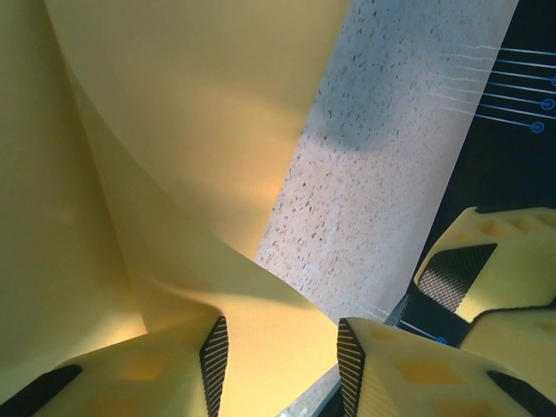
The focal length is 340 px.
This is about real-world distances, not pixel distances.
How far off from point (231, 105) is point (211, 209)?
0.033 meters

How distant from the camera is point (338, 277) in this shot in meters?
0.248

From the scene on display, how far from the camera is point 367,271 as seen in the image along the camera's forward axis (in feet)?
1.043

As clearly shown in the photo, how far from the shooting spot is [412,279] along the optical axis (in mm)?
652

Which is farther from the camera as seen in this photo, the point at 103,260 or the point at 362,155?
the point at 362,155

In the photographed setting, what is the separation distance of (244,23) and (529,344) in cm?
10.7

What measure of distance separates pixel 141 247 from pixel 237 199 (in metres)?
0.039

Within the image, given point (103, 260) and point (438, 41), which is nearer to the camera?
point (103, 260)

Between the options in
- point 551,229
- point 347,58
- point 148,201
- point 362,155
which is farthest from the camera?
point 362,155

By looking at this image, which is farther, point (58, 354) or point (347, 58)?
point (347, 58)

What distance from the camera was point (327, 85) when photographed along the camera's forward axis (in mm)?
139

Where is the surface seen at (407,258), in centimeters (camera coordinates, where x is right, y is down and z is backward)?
(19.3, 7.5, -50.1)

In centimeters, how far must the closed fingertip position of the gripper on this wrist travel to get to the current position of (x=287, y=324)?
4.8

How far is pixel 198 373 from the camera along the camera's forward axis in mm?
67

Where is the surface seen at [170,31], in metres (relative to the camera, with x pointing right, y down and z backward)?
(-0.024, -0.040, -0.075)

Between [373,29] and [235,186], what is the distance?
10.3cm

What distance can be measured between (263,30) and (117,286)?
0.082 metres

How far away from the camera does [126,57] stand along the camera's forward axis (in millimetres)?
69

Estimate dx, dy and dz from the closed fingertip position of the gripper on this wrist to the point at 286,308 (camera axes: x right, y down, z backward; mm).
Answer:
(2, 6, -41)

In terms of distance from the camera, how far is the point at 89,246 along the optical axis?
7.8 cm

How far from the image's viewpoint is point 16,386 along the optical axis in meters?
0.075

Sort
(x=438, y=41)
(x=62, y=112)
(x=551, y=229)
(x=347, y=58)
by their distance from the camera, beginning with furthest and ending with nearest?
(x=438, y=41)
(x=347, y=58)
(x=551, y=229)
(x=62, y=112)

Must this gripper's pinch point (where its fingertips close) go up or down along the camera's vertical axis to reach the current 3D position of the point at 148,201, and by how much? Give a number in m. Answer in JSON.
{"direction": "up", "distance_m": 0.036}

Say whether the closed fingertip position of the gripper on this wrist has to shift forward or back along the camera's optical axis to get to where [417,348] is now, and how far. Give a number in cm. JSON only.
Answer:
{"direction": "back", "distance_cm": 2.3}

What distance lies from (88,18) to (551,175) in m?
0.681

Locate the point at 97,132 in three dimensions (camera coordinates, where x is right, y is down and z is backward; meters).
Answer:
(-0.038, -0.016, -0.070)

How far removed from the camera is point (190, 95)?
8.6 cm
